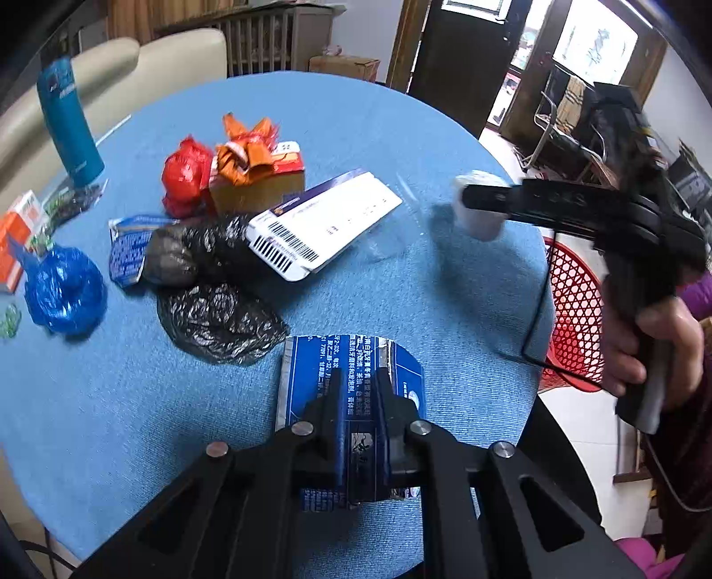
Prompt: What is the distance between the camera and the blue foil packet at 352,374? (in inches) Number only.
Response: 5.1

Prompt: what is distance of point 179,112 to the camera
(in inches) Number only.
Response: 12.0

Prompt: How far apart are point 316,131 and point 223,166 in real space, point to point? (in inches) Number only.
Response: 7.9

